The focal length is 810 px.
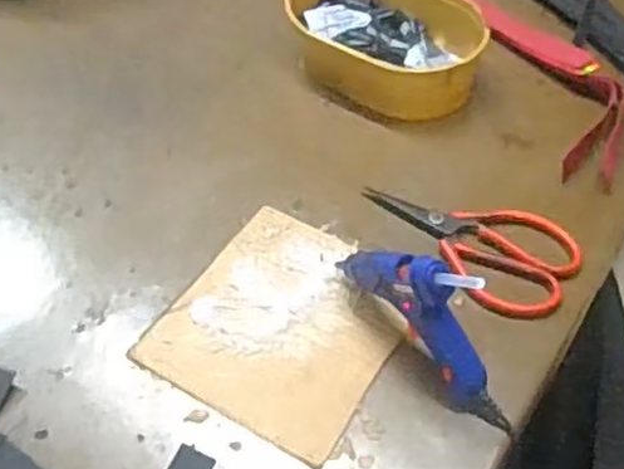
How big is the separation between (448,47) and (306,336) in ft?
1.181

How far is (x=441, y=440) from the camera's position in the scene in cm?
52.9

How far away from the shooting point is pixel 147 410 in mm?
541

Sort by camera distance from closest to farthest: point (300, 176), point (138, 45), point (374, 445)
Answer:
1. point (374, 445)
2. point (300, 176)
3. point (138, 45)

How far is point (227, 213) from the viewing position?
2.156ft

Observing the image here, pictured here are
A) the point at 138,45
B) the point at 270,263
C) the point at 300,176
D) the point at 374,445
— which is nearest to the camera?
the point at 374,445

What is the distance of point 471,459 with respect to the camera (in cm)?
52.0

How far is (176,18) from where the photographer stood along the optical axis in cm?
82.0

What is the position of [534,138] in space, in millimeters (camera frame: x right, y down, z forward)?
(195, -83, 708)

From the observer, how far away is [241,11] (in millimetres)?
818

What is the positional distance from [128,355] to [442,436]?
0.226 meters

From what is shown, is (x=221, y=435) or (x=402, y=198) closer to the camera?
(x=221, y=435)

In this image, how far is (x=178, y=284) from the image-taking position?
1.995 feet

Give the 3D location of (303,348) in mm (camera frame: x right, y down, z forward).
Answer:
(-6, 82, 568)

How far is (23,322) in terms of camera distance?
583 mm

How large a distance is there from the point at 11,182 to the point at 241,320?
0.236 m

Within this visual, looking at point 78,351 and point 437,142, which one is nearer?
point 78,351

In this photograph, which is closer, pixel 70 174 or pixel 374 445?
pixel 374 445

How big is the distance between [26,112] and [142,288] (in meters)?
0.227

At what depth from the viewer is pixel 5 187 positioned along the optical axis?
0.670 meters

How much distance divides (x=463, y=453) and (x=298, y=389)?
12.0cm

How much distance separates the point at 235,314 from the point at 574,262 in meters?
0.263

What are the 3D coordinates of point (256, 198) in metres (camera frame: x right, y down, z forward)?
(-0.045, -0.029, 0.668)
